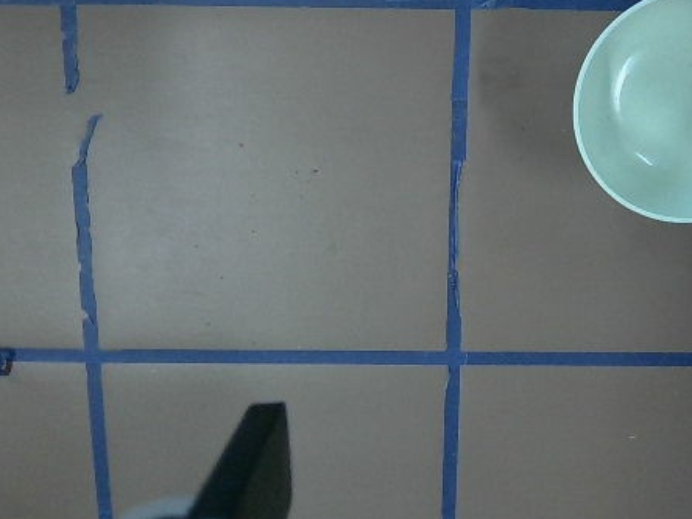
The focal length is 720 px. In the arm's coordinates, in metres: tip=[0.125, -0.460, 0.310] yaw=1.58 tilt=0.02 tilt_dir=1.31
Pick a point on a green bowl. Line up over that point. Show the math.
Green bowl: pixel (691, 88)
Going straight down, the gripper lands at: (462, 187)
Offset right in the image ≈ 0.147 m
Offset up in the image ≈ 0.062 m
Image right, in the arm's axes = (cos(yaw), sin(yaw)) = (cos(1.58), sin(1.58)) = (-0.009, 1.000)
Image up, in the arm's axes = (-sin(yaw), cos(yaw)) = (-1.000, -0.009)
Move = offset right · image right + offset up · image up = 0.147 · (-0.009, 1.000) + 0.062 · (-1.000, -0.009) = (-0.063, 0.146) m
Goal = tip + move = (0.125, -0.460) + (-0.063, 0.146) = (0.062, -0.314) m
Distance to move = √((-0.063)² + 0.146²) = 0.159 m
Lined up already (within 0.02 m)? 0.159 ≥ 0.02, so no
